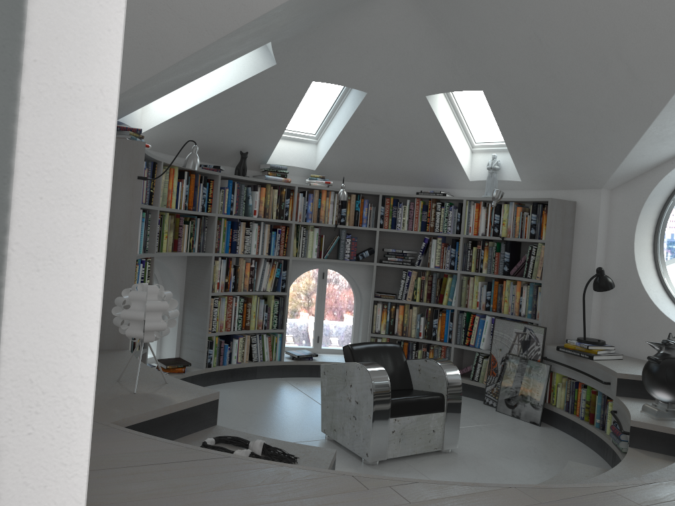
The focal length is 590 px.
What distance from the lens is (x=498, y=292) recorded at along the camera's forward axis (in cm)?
602

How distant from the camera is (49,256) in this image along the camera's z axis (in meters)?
1.06

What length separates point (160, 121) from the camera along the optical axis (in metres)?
4.85

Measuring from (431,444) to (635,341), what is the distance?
218cm

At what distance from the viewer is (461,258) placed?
6215 mm

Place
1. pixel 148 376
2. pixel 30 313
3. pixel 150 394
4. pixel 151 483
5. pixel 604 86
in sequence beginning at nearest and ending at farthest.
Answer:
pixel 30 313
pixel 151 483
pixel 150 394
pixel 148 376
pixel 604 86

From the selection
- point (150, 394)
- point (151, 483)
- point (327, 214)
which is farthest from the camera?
point (327, 214)

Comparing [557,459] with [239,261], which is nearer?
[557,459]

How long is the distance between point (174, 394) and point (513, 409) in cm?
364

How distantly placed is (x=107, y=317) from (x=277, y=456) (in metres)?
1.74

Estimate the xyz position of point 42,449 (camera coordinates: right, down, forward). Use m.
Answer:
(-0.53, 0.35, 1.08)

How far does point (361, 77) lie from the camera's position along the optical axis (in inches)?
214

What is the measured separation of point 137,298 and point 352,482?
1.46 metres

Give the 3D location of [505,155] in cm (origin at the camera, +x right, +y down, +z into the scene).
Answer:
(175, -102, 616)

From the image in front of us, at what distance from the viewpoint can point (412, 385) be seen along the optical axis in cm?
474

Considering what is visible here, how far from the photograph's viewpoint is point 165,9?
278cm

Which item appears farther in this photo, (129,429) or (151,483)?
(129,429)

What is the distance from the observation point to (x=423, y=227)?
252 inches

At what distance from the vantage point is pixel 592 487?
222cm

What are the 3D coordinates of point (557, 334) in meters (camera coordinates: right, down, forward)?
(2.08, 0.77, 5.67)

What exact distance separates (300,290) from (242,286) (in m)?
26.9

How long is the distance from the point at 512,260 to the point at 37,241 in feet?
17.8

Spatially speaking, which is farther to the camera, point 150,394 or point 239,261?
point 239,261
